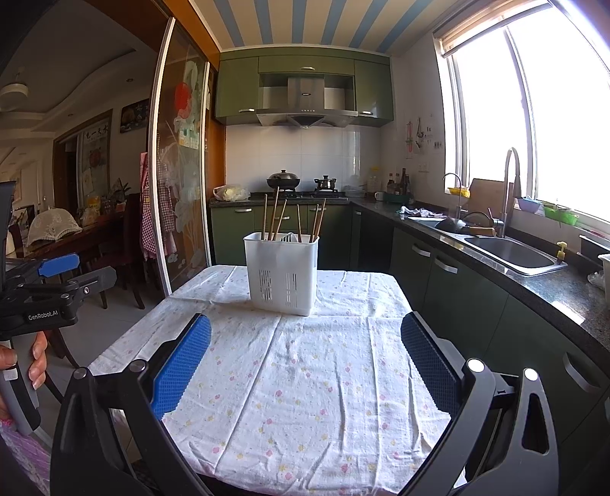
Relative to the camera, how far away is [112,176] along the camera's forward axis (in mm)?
2287

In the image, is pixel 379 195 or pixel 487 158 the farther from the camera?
pixel 379 195

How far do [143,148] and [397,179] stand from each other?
2.957 meters

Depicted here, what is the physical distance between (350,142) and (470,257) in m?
2.192

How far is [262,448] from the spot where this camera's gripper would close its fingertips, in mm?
205

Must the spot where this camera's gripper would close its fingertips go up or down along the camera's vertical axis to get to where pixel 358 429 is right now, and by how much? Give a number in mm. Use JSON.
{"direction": "down", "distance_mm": 180}

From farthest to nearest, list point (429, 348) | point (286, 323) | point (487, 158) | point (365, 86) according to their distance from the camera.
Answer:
point (365, 86) → point (487, 158) → point (286, 323) → point (429, 348)

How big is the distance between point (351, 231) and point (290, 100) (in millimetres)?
1410

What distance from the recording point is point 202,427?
21.2 cm

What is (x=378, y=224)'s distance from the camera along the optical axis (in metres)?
1.424

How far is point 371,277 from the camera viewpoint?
0.656 m

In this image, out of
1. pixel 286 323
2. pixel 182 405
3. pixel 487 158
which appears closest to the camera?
pixel 182 405

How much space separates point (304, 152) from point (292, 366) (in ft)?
7.918

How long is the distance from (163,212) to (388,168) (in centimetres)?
215.7

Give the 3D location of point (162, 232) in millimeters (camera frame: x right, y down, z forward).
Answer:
(-832, -118, 1219)

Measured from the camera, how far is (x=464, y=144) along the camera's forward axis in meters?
1.288

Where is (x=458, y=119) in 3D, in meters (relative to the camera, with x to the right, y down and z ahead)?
(1.162, -0.987, 1.256)

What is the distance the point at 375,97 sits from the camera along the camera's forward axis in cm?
188.4

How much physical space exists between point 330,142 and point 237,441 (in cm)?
262.9

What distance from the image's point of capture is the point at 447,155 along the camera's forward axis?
1374 millimetres

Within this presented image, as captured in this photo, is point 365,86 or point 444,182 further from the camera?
point 365,86

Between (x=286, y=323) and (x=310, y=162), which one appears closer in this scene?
(x=286, y=323)

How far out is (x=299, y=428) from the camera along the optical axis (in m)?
0.227

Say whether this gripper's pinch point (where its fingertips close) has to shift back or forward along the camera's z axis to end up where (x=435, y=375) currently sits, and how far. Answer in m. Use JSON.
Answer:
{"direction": "back", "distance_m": 0.057}

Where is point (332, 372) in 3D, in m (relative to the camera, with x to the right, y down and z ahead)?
(0.044, 0.182, 0.322)

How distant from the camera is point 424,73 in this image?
4.408 feet

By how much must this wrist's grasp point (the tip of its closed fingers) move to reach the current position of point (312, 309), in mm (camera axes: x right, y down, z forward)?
(19, 85, 360)
